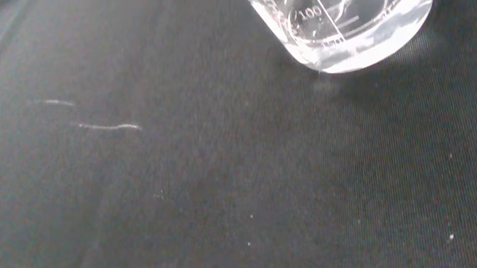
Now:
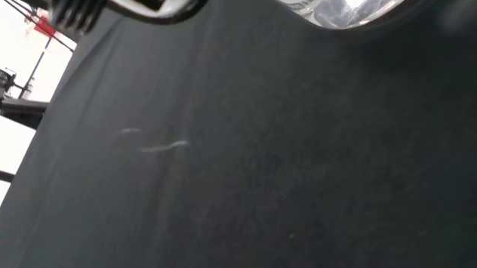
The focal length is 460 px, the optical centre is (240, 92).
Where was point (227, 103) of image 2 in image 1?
[186, 99]
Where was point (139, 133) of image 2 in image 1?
[72, 107]
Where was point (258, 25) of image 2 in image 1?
[220, 34]
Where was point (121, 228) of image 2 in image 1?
[55, 198]
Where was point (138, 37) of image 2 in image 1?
[62, 4]
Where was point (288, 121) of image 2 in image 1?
[254, 128]
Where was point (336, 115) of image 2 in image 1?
[300, 131]
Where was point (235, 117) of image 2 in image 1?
[195, 113]
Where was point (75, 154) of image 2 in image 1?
out of view
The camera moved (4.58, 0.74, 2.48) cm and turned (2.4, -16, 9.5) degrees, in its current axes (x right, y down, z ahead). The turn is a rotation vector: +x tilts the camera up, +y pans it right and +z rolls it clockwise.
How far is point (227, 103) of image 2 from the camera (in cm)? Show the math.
Same point in image 1: (186, 99)
Lens distortion: small
Corrected for the turn = (186, 99) rotated by (-2.4, 16, -9.5) degrees = (318, 117)
Shift in x = 318 - 227 = 91 px
Pixels from centre = 318 - 240 = 78 px
Depth = (focal length · move right - pixels from centre · move ahead) / shift = (460 · 4.58 - 78 · 2.48) / 91 = (2106.8 - 193.44) / 91 = 1913.36 / 91 = 21.0 cm
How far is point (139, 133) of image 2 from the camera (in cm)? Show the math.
Same point in image 1: (72, 107)
Lens distortion: small
Corrected for the turn = (72, 107) rotated by (-2.4, 16, -9.5) degrees = (212, 141)
Shift in x = 212 - 139 = 73 px
Pixels from centre = 212 - 240 = -28 px
Depth = (focal length · move right - pixels from centre · move ahead) / shift = (460 · 4.58 - (-28) · 2.48) / 73 = (2106.8 - (-69.44)) / 73 = 2176.24 / 73 = 29.8 cm
